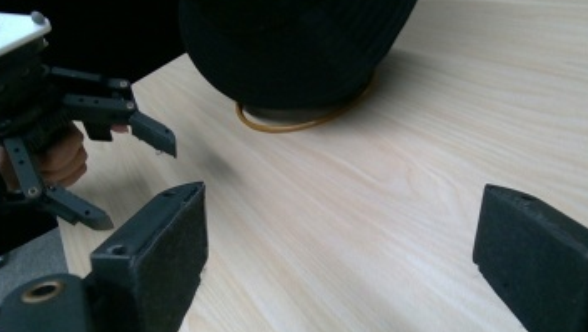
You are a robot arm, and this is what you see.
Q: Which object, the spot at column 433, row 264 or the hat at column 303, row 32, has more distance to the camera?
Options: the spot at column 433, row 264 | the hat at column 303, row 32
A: the hat at column 303, row 32
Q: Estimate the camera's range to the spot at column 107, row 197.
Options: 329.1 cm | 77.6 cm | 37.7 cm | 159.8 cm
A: 37.7 cm
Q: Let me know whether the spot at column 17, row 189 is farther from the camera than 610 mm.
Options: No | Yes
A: No
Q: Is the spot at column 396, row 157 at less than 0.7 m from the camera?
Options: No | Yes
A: Yes
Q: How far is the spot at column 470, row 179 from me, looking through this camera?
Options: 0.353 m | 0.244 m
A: 0.244 m
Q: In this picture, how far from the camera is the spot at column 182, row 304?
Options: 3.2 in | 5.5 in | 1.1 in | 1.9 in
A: 3.2 in
